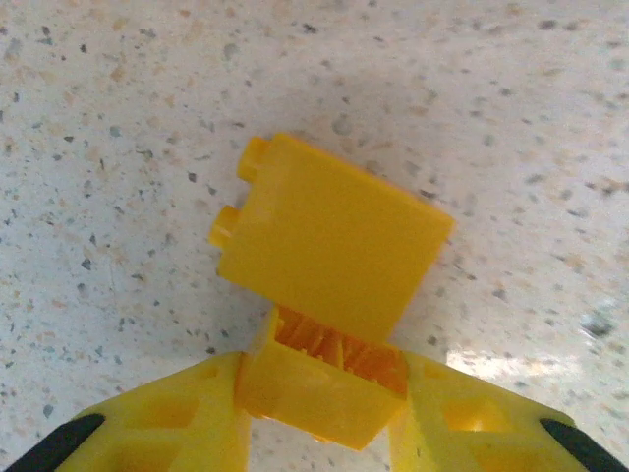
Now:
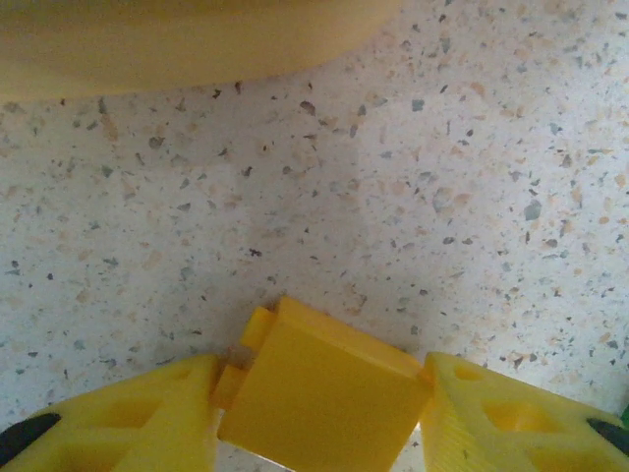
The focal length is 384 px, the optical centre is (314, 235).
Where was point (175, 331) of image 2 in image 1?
[216, 122]
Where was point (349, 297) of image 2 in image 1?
[415, 92]
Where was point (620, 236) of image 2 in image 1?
out of view
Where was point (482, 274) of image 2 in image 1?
[583, 73]
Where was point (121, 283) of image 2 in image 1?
[159, 60]
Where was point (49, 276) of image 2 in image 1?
[82, 48]
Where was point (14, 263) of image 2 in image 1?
[45, 29]
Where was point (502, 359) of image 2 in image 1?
[590, 186]
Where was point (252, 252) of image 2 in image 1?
[306, 27]
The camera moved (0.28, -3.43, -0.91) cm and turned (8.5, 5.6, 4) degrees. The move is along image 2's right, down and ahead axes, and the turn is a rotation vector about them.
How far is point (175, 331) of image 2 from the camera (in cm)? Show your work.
In image 1: (216, 122)
Lens distortion: small
Without the rotation = (216, 122) rotated by (-8.5, -5.6, -4) degrees = (173, 188)
Parallax in y = 188 - 331 = -143 px
Pixels from centre = 188 - 235 = -47 px
Depth = (focal length · move down - pixels from centre · move ahead) / parallax = (384 · (-3.43) - (-47) · (-0.91)) / (-143) = (-1317.12 - 42.77) / (-143) = -1359.89 / (-143) = 9.5 cm
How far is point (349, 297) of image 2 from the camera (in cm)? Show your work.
In image 1: (415, 92)
Lens distortion: small
Without the rotation = (415, 92) rotated by (-8.5, -5.6, -4) degrees = (365, 151)
Parallax in y = 151 - 297 = -146 px
Pixels from centre = 151 - 235 = -84 px
Depth = (focal length · move down - pixels from centre · move ahead) / parallax = (384 · (-3.43) - (-84) · (-0.91)) / (-146) = (-1317.12 - 76.44) / (-146) = -1393.56 / (-146) = 9.5 cm
